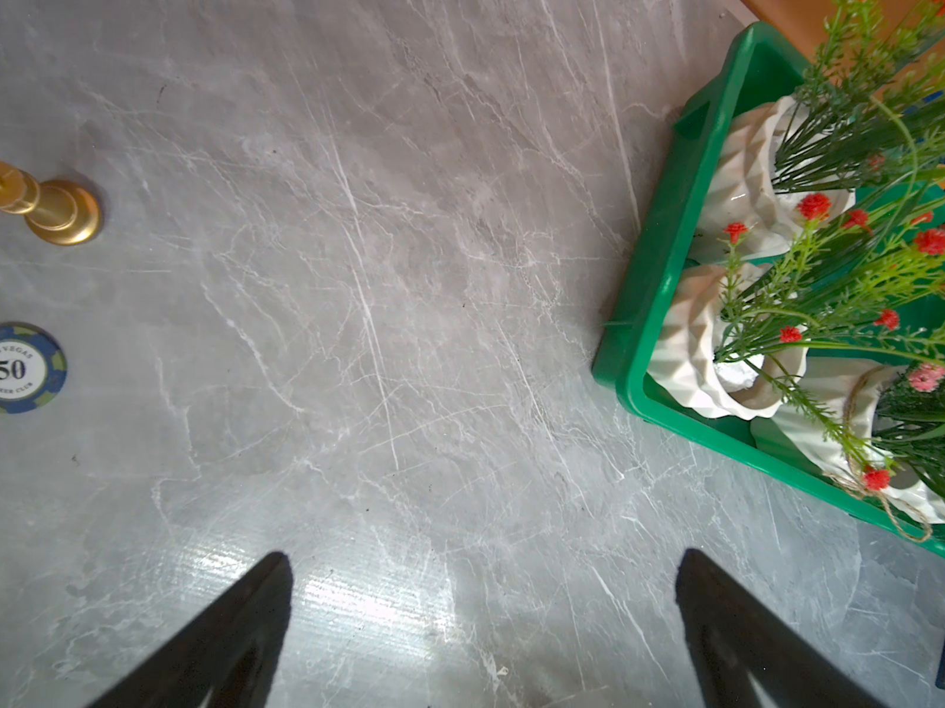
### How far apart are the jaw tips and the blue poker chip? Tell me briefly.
Roughly 248 mm.

